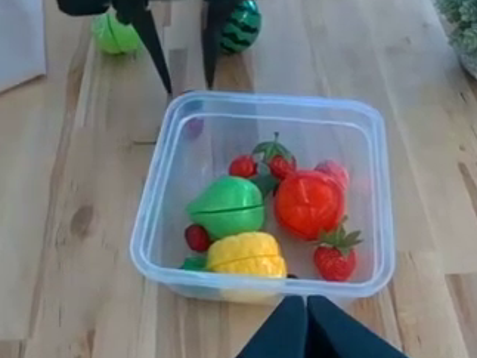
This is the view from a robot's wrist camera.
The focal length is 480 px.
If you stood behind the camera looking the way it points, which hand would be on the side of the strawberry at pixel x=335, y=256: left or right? Right.
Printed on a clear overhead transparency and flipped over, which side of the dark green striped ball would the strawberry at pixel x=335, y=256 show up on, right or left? Left.
